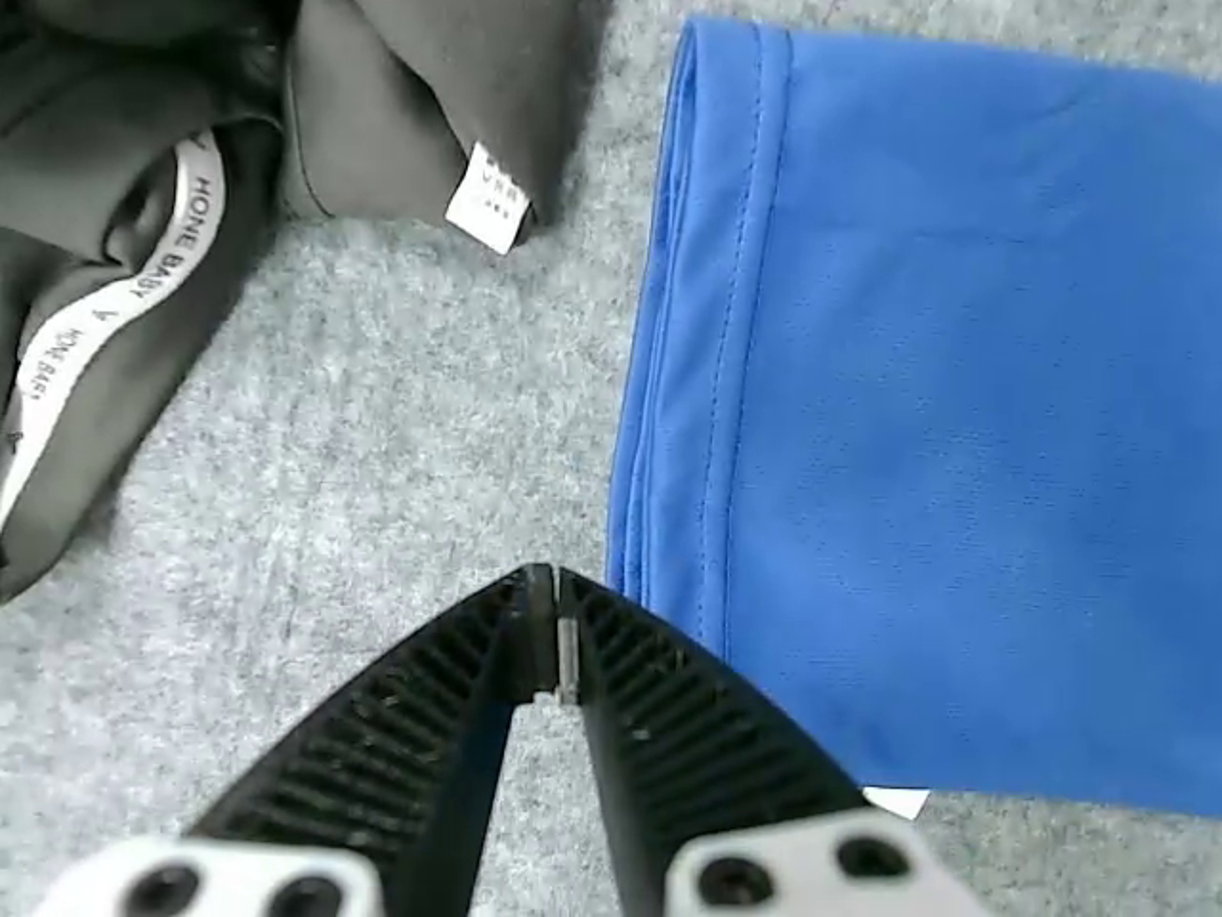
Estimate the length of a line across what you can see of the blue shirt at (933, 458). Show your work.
Actual size ≈ 15.5 cm
Edge pixels: (903, 785), (972, 44)
Size in pixels = sqrt((972 - 903)^2 + (785 - 44)^2) = 744 px
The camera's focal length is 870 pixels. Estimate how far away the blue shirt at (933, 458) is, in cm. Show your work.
Depth = focal length * actual size / size in pixels = 870 * 15.5 / 744 = 18.1 cm
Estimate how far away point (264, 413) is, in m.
0.190
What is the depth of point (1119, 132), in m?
0.174
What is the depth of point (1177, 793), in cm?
19.6
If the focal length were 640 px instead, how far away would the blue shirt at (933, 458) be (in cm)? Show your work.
Depth = focal length * actual size / size in pixels = 640 * 15.5 / 744 = 13.3 cm
